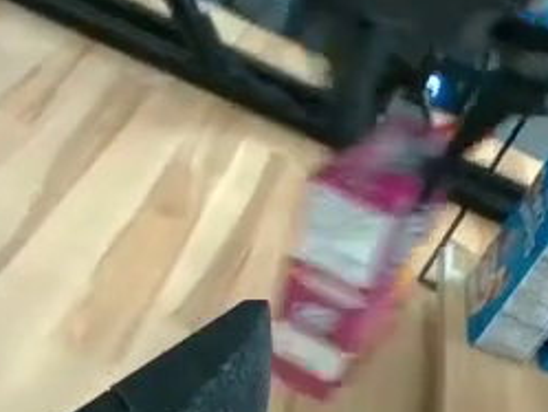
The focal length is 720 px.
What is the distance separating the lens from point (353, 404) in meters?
0.456

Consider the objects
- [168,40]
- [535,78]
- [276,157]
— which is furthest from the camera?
[168,40]

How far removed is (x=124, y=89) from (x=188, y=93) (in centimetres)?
6.1

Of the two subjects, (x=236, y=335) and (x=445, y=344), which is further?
(x=445, y=344)

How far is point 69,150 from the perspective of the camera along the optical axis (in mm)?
552

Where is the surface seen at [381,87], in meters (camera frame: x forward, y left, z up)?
(0.303, -0.047, 0.051)

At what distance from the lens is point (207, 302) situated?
1.582 feet

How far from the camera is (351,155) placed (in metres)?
0.306

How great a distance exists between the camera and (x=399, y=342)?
1.689 ft

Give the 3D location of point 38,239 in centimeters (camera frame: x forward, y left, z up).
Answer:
(47.5, 14.5, -2.1)

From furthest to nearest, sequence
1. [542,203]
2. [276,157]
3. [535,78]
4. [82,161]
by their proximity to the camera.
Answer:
1. [276,157]
2. [82,161]
3. [542,203]
4. [535,78]

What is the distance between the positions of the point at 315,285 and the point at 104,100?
36.1cm

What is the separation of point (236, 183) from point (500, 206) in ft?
0.906

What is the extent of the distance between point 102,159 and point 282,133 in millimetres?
187

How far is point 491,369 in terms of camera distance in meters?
0.458

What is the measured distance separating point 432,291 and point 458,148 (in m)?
0.307

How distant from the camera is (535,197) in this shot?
454 millimetres

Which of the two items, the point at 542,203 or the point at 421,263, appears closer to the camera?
the point at 542,203

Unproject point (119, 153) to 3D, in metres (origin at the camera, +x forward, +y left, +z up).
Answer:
(0.571, 0.115, 0.040)

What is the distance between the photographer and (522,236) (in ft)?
1.479

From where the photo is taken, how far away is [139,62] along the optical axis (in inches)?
27.03

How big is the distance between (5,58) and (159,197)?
7.30 inches

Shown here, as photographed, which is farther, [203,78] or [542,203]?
[203,78]
